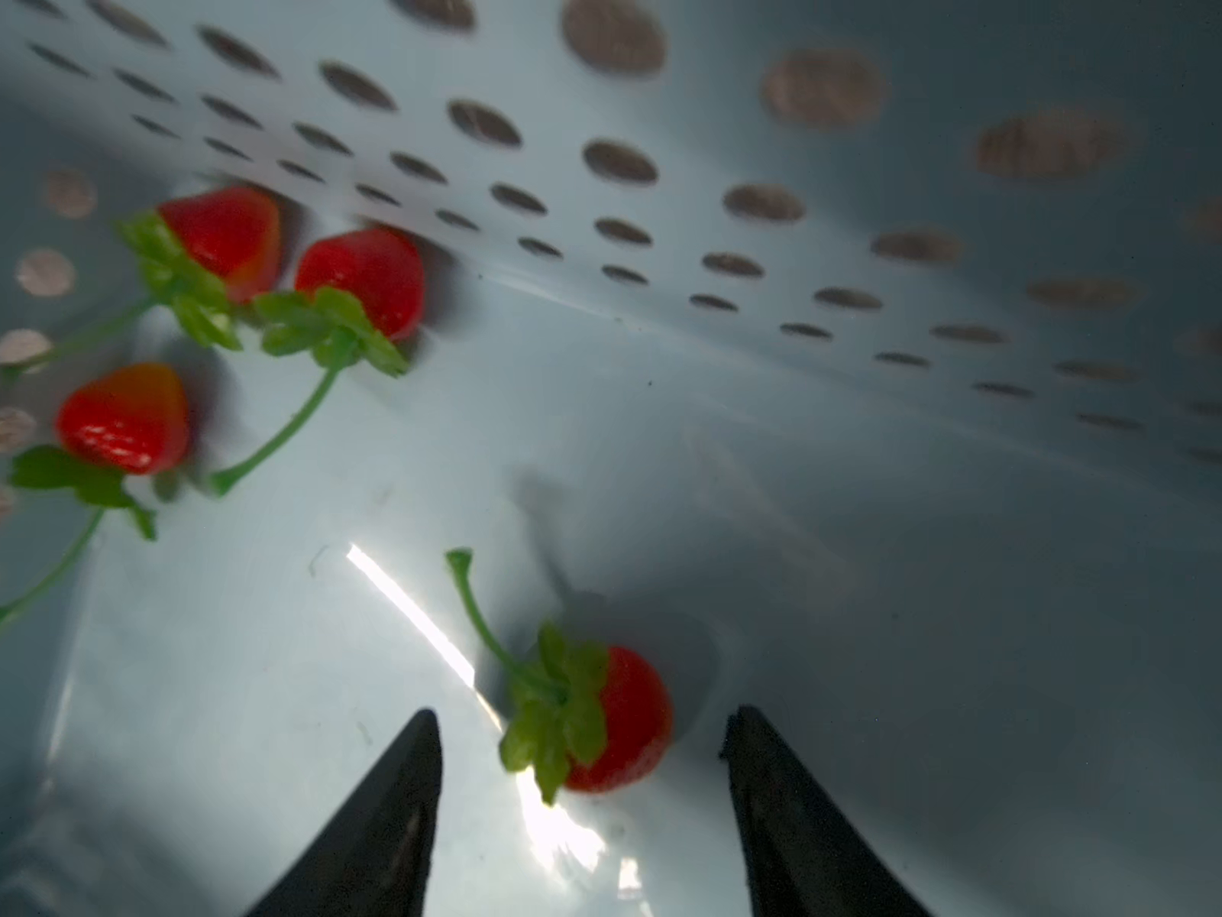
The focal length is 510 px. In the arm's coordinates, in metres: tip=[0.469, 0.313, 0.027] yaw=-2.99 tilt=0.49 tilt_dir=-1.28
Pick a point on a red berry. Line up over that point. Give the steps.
Red berry: at (124, 418)
Going straight down, the gripper lands at: (596, 745)
Offset right in the picture: about -0.097 m
Offset up in the picture: about 0.056 m
Picture right, in the arm's axes = (cos(yaw), sin(yaw)) = (cos(-2.99), sin(-2.99)) = (-0.989, -0.151)
Picture up, in the arm's axes = (-sin(yaw), cos(yaw)) = (0.151, -0.989)
Move = offset right * picture right + offset up * picture up = -0.097 * (-0.989, -0.151) + 0.056 * (0.151, -0.989) = (0.104, -0.041) m
Target = tip + move = (0.469, 0.313) + (0.104, -0.041) = (0.573, 0.272) m
Distance to move = sqrt(0.104^2 + (-0.041)^2) = 0.112 m
Lined up already (within 0.02 m)? 0.112 >= 0.02, so no
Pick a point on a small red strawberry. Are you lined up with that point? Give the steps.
Small red strawberry: at (353, 307)
Going straight down, the gripper lands at: (596, 745)
Offset right in the picture: about -0.042 m
Offset up in the picture: about 0.073 m
Picture right, in the arm's axes = (cos(yaw), sin(yaw)) = (cos(-2.99), sin(-2.99)) = (-0.989, -0.151)
Picture up, in the arm's axes = (-sin(yaw), cos(yaw)) = (0.151, -0.989)
Move = offset right * picture right + offset up * picture up = -0.042 * (-0.989, -0.151) + 0.073 * (0.151, -0.989) = (0.053, -0.066) m
Target = tip + move = (0.469, 0.313) + (0.053, -0.066) = (0.522, 0.247) m
Distance to move = sqrt(0.053^2 + (-0.066)^2) = 0.085 m
Lined up (within 0.02 m)? 0.085 >= 0.02, so no
